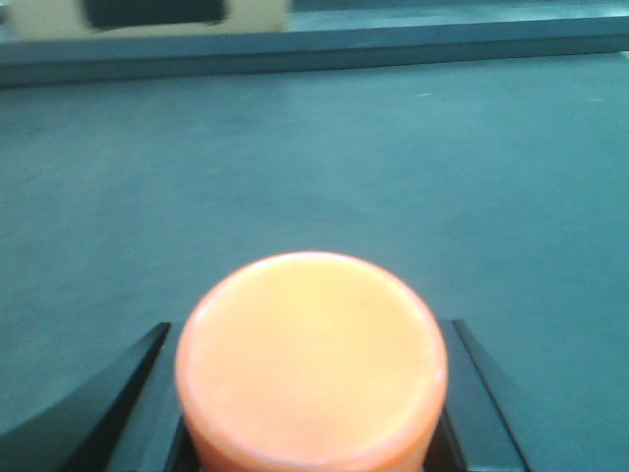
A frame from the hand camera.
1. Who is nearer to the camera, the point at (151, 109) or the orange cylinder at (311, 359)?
the orange cylinder at (311, 359)
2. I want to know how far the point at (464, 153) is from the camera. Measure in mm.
around 729 millimetres
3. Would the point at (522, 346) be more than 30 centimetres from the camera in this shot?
yes
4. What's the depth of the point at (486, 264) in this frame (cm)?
around 56.4 centimetres
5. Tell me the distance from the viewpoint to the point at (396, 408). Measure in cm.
around 7.7 centimetres
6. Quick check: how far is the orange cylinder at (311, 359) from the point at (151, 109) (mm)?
around 785 millimetres
